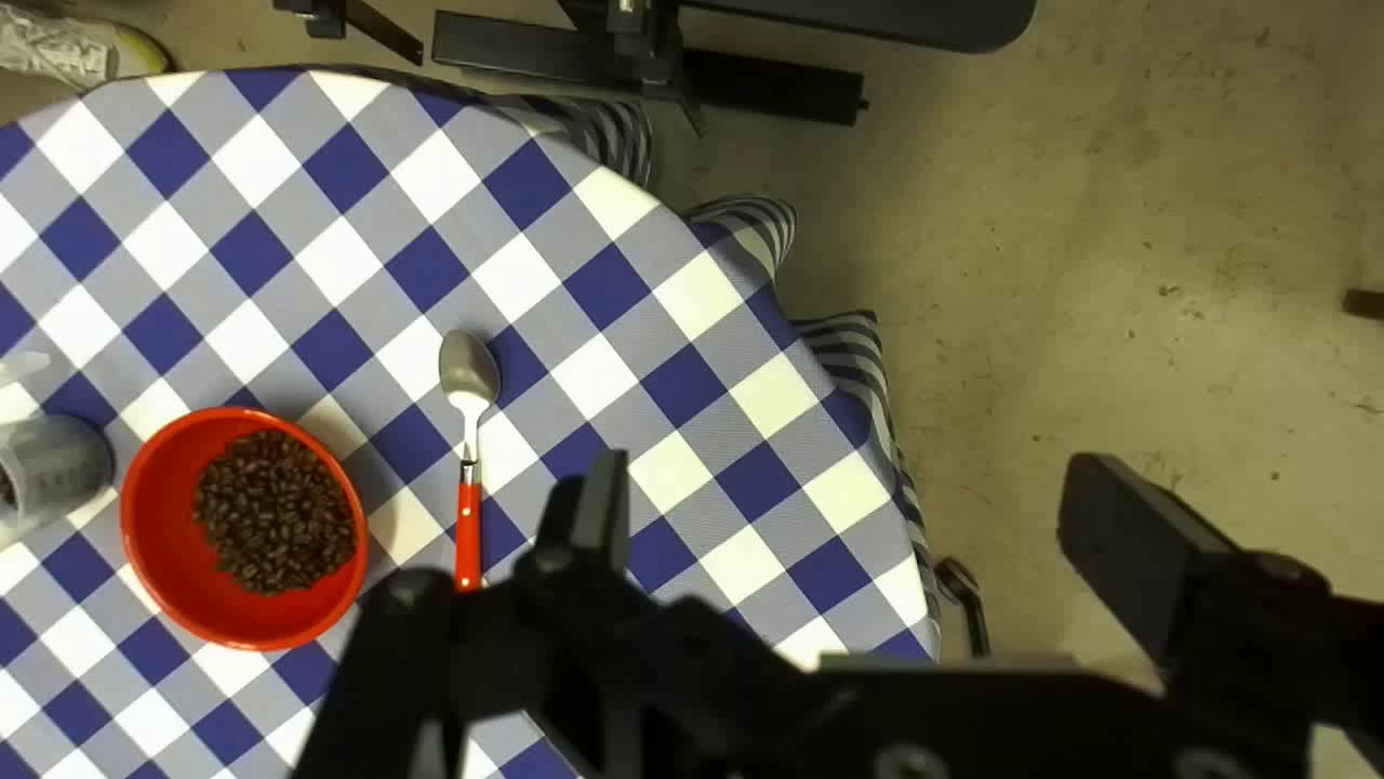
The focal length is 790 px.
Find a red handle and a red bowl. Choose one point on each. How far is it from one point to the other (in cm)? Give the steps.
Red handle: at (469, 526), depth: about 53.1 cm
Red bowl: at (173, 541), depth: about 53.4 cm
Difference across the image: about 20.0 cm
Depth difference = 53.4 - 53.1 = 0.3 cm
Distance = sqrt(difference across the image^2 + depth difference^2) = sqrt(20.0^2 + 0.3^2) = 20.0 cm
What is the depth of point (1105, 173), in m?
1.146
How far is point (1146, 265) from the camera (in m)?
1.165
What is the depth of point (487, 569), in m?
0.553
